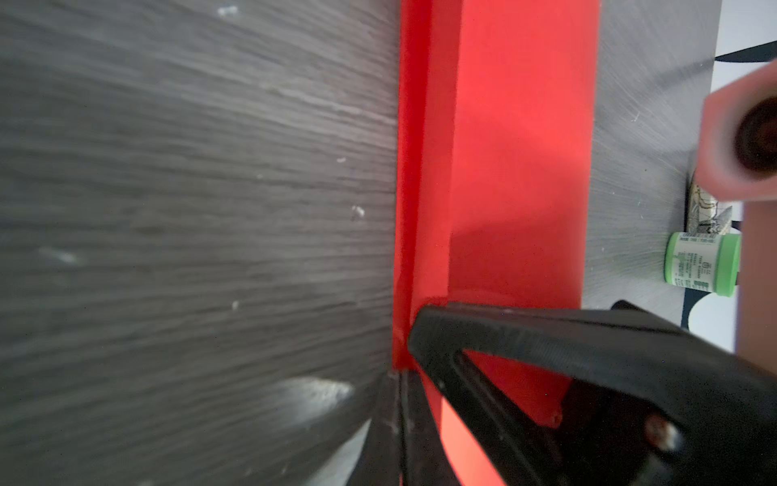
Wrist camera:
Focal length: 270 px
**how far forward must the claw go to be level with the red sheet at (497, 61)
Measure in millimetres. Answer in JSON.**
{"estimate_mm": 47}

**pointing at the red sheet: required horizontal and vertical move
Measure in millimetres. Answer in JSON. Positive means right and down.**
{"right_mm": 36, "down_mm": -96}

